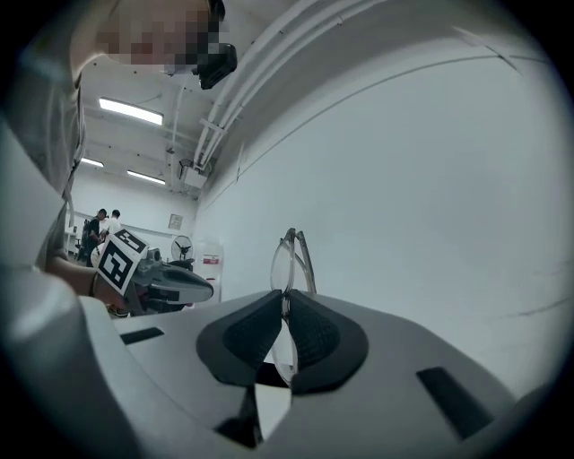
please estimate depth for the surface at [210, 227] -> Approximately 212 centimetres
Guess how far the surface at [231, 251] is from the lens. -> Approximately 124 centimetres
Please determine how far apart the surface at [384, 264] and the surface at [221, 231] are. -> Approximately 164 centimetres
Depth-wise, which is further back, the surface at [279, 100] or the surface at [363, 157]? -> The surface at [279, 100]
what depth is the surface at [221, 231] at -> Approximately 157 centimetres
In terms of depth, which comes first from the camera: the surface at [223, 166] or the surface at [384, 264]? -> The surface at [384, 264]
